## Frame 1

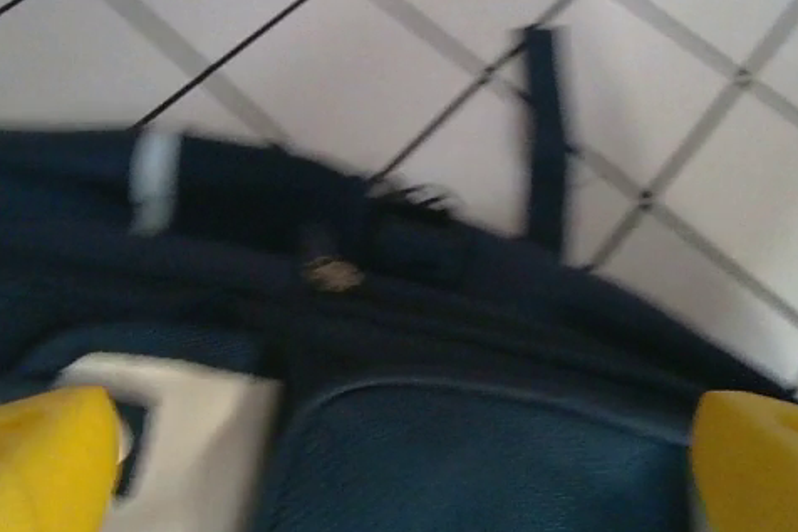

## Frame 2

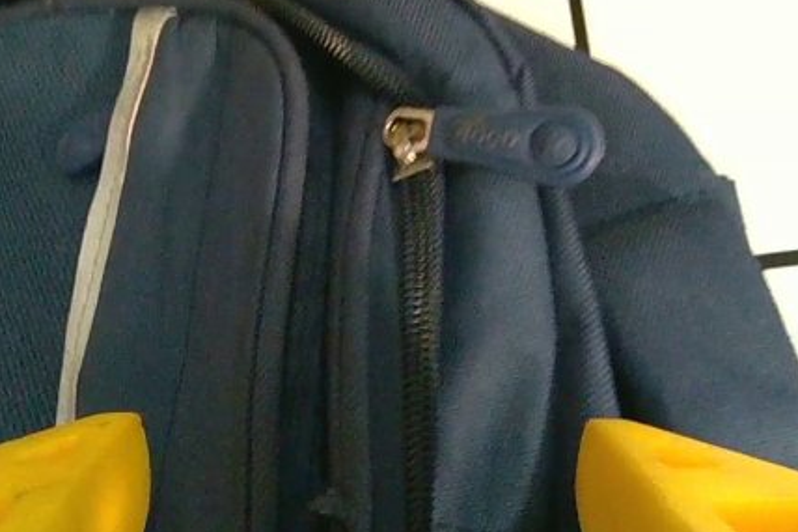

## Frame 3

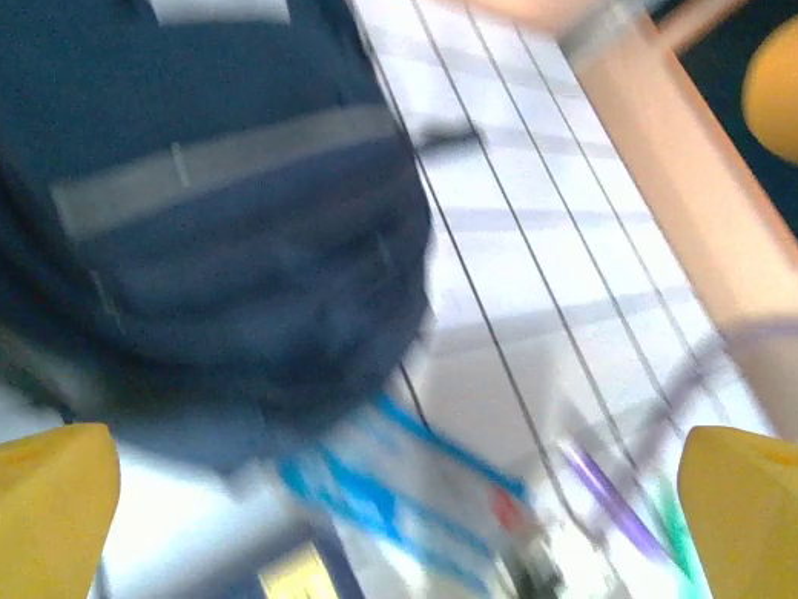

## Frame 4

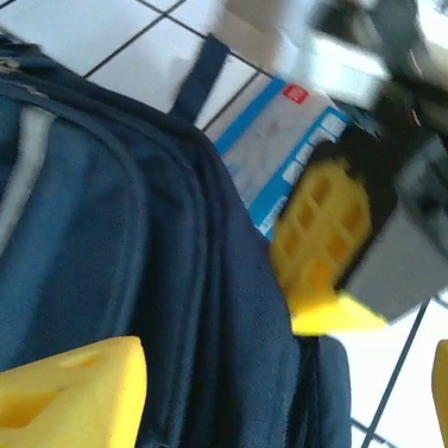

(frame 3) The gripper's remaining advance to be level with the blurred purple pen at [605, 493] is 244 millimeters.
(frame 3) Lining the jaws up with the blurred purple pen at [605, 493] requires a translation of 158 millimeters right and 296 millimeters down.
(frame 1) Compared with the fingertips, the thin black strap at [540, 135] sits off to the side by 70 millimeters right.
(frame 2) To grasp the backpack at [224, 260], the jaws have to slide left.
